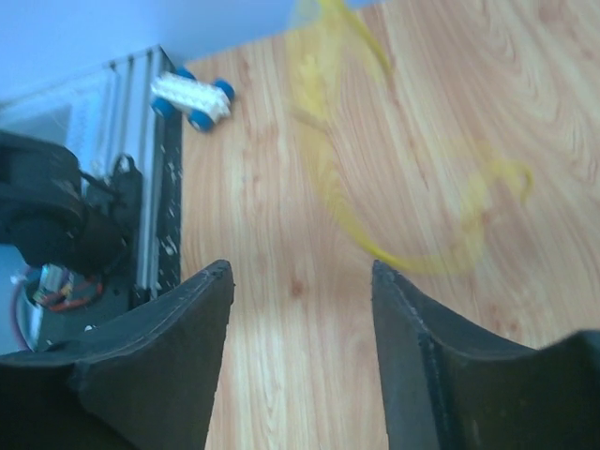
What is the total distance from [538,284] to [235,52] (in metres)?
0.441

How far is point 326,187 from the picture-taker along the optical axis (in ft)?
1.309

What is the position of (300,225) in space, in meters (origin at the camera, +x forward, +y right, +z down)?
(0.389, 0.001, 0.000)

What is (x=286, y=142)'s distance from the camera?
1.435 ft

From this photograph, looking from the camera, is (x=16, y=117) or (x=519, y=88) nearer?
(x=519, y=88)

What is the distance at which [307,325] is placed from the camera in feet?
1.131

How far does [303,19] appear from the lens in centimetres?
51.9

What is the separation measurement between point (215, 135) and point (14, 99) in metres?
0.365

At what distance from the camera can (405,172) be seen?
38.2 centimetres

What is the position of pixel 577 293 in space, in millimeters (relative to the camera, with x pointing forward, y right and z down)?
(296, 211, 52)

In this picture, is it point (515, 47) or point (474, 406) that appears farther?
point (515, 47)

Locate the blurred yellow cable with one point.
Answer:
(361,226)

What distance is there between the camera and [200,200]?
1.432ft

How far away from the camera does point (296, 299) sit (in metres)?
0.357

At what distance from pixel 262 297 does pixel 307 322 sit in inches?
1.96

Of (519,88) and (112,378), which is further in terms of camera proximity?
(519,88)

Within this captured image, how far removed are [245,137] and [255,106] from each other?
0.044 m

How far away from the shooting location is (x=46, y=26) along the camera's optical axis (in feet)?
1.727
